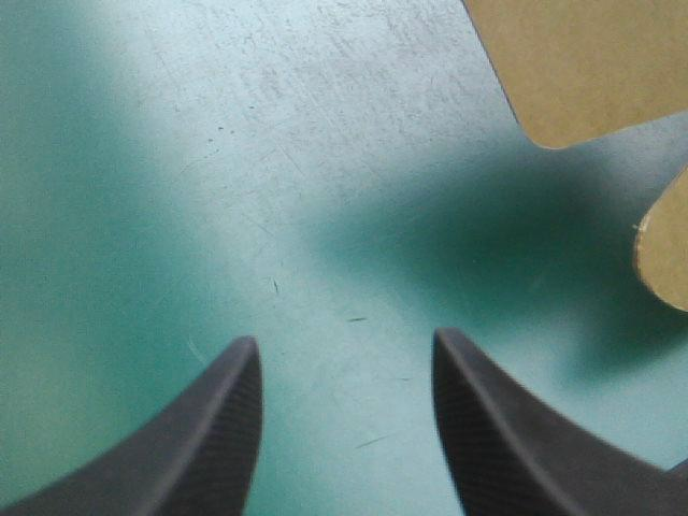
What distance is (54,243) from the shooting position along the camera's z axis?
1.122ft

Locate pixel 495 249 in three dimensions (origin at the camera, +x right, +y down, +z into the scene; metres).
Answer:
(0.089, 0.011, 0.307)

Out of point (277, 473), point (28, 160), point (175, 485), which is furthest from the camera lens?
point (28, 160)

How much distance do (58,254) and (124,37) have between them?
238mm

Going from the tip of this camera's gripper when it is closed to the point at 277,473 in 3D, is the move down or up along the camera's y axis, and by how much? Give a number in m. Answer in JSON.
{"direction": "down", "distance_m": 0.080}

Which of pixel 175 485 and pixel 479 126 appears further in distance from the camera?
pixel 479 126

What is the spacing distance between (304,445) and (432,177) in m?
0.181

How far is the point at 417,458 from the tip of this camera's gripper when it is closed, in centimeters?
14.7

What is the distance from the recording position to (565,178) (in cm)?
33.3

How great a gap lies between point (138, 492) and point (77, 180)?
35.6 centimetres

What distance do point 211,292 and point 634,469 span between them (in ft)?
0.872

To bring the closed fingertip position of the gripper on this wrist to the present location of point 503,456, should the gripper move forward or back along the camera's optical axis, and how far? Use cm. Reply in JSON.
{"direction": "back", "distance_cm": 4.8}

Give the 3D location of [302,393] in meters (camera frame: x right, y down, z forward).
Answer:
(-0.019, 0.081, 0.266)

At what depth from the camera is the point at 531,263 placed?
298 mm

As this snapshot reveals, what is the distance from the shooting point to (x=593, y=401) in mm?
250

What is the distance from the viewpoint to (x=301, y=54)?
1.446 ft

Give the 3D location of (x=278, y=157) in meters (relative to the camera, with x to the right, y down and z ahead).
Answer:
(-0.042, -0.052, 0.370)

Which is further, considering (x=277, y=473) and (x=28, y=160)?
(x=28, y=160)

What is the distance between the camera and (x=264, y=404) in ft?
0.333

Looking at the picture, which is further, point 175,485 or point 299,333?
point 299,333

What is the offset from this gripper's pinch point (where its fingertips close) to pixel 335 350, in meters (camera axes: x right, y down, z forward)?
(-0.004, 0.031, 0.159)

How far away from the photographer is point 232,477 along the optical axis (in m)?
0.077

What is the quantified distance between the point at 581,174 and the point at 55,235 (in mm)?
336

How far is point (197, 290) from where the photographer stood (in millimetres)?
310

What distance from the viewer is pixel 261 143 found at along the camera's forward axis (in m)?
0.380

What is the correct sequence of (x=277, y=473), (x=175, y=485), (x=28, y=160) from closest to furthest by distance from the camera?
(x=175, y=485)
(x=277, y=473)
(x=28, y=160)
